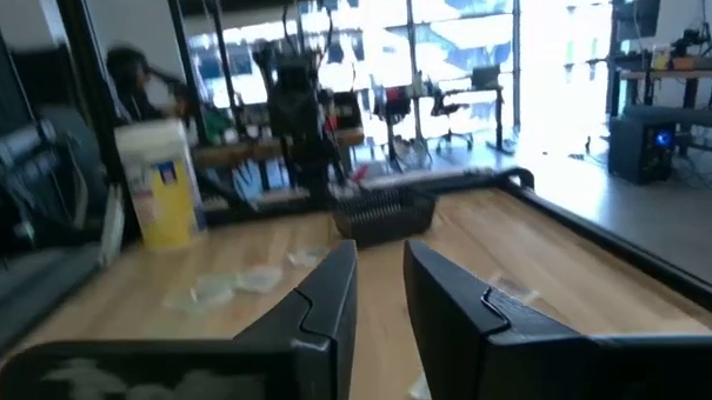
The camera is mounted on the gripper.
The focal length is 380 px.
What's the extra depth of the point at <440, 158> beyond the point at <266, 240>? I need it in centimetres. Answer: 339.0 centimeters
Which is the more distant of the point at <384, 134> and the point at <633, 312>? Answer: the point at <384, 134>
What's the spatial distance between the point at <633, 312> and the point at <440, 158>? I need it in centimetres. Answer: 376.3 centimeters
Distance of the point at <423, 201> from the lens? I need it in centimetres. Answer: 63.9 centimeters
what is distance of the point at <379, 295> to the camera
I need it in centimetres. Answer: 45.8 centimeters
distance the point at <423, 201> and the point at <38, 177>
I need it in centimetres. Answer: 83.3 centimeters
